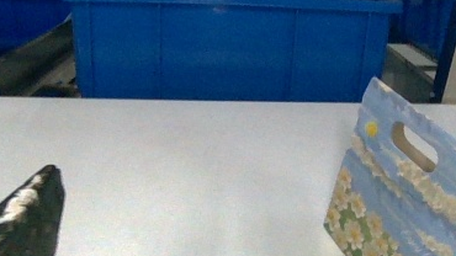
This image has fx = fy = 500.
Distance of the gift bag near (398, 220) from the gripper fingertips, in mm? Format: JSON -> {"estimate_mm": 298}
